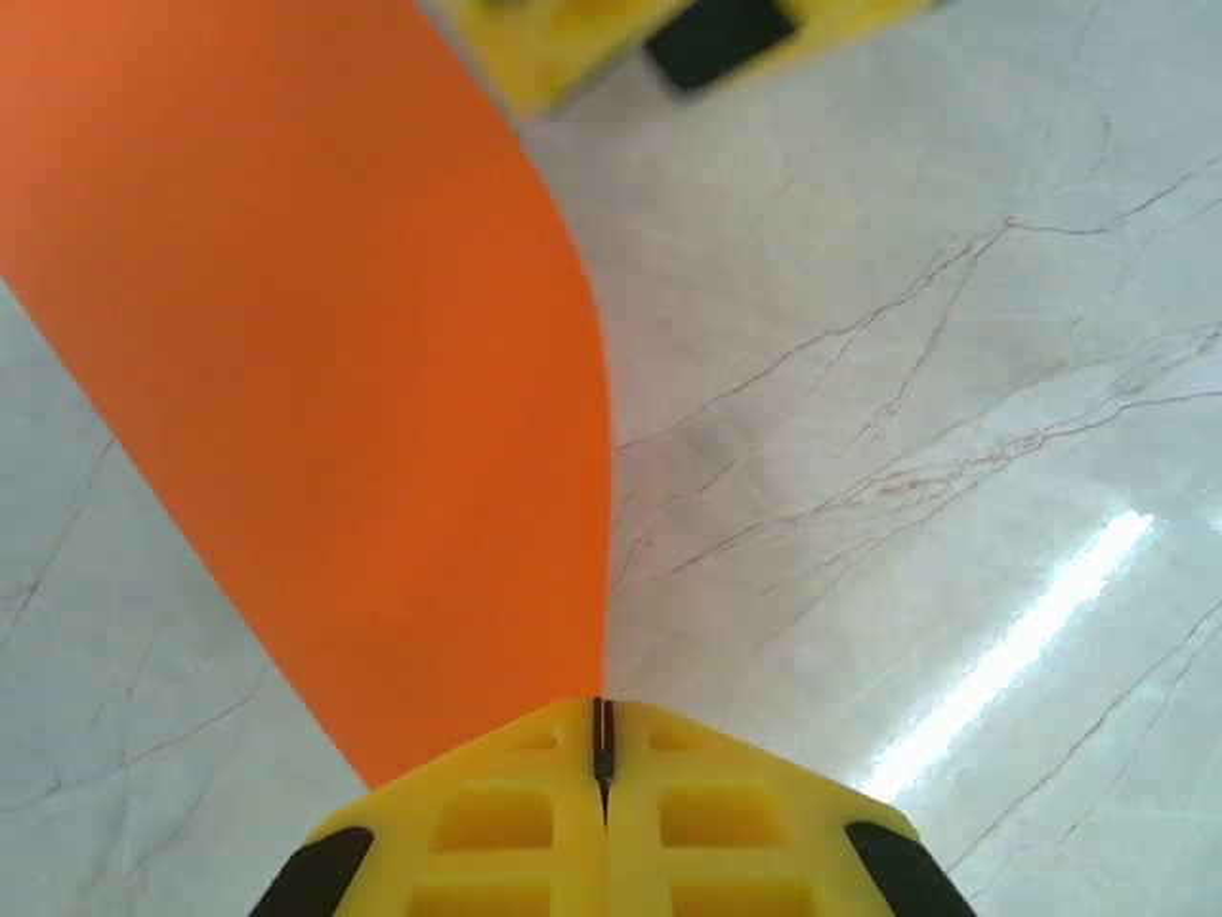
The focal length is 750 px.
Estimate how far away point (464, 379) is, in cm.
13.1
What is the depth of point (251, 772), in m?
0.143
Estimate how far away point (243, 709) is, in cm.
14.3
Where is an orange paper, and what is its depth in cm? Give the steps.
Location: (281, 239)
Opposite edges: (137, 463), (538, 180)
Size in pixels = √((538 − 137)² + (463 − 180)²) = 491 px
Real size ≈ 9.2 cm
Distance from the camera = focal length × real size ÷ size in pixels = 750 × 9.2 ÷ 491 = 14.1 cm
